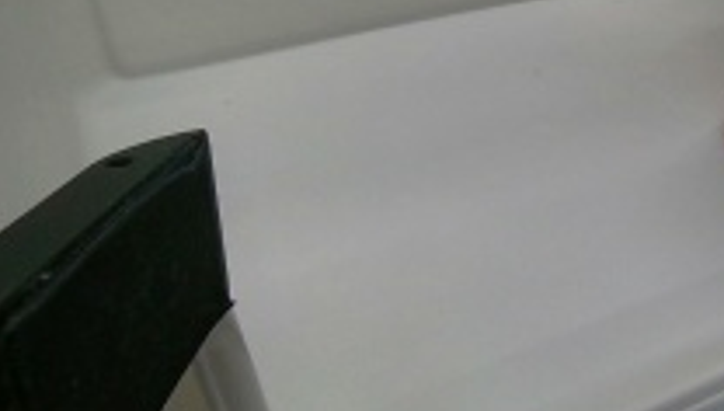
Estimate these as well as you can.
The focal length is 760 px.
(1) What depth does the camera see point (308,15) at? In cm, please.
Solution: 28.7cm
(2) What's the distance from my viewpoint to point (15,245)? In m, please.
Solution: 0.075m
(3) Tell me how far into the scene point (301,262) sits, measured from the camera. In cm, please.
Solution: 21.7cm
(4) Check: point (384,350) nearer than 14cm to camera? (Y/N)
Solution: N
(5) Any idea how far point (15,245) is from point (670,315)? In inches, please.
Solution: 6.6in
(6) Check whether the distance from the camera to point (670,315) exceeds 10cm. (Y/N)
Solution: Y
